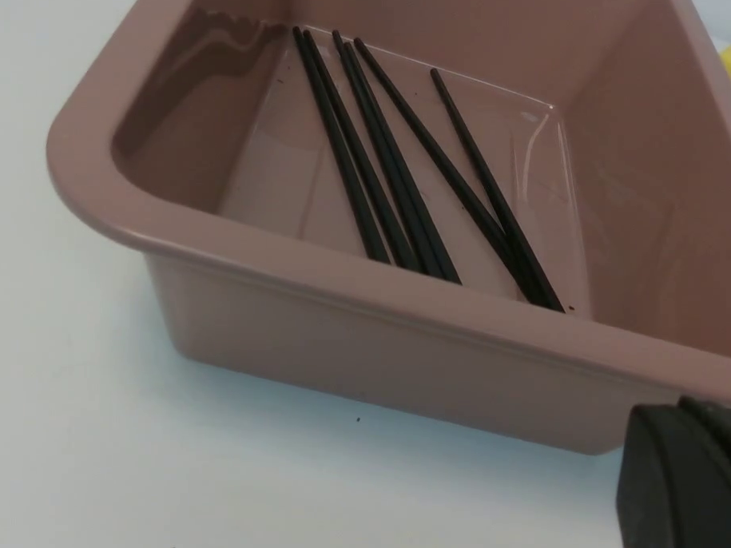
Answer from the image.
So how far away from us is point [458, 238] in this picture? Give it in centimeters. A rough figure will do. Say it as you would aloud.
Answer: thirty-three centimetres
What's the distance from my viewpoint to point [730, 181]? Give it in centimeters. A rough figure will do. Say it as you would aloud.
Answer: twenty-seven centimetres
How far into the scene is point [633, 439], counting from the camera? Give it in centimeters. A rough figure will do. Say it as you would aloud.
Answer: eleven centimetres
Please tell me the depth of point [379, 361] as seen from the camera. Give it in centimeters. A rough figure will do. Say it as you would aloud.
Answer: twenty-two centimetres
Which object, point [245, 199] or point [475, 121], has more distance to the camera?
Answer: point [475, 121]
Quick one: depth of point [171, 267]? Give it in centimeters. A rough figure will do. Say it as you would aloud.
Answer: nineteen centimetres
